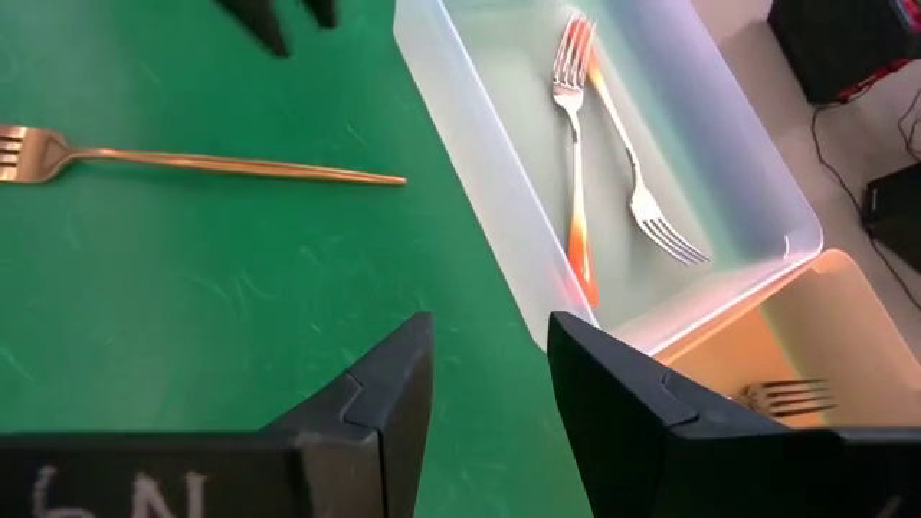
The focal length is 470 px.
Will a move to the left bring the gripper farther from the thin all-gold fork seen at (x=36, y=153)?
No.
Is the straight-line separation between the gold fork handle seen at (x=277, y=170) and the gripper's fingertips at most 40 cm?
Yes.
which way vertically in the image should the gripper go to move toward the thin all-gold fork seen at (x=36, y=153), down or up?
Up.
